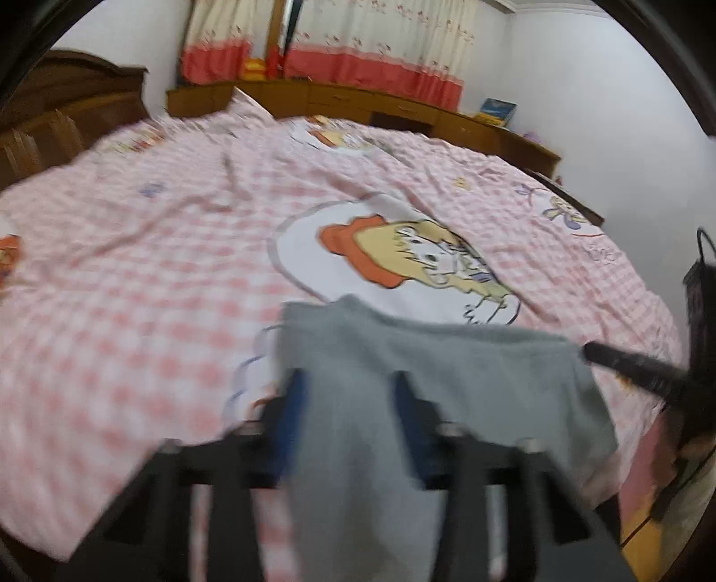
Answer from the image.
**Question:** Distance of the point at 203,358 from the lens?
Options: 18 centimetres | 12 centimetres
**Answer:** 18 centimetres

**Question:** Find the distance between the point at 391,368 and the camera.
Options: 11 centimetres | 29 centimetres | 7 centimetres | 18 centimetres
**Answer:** 18 centimetres

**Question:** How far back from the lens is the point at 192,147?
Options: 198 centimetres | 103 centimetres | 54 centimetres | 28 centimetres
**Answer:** 54 centimetres

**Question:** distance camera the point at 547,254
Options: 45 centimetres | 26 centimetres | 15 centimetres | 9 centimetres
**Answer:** 45 centimetres

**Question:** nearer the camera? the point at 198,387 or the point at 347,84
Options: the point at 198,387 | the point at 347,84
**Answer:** the point at 198,387

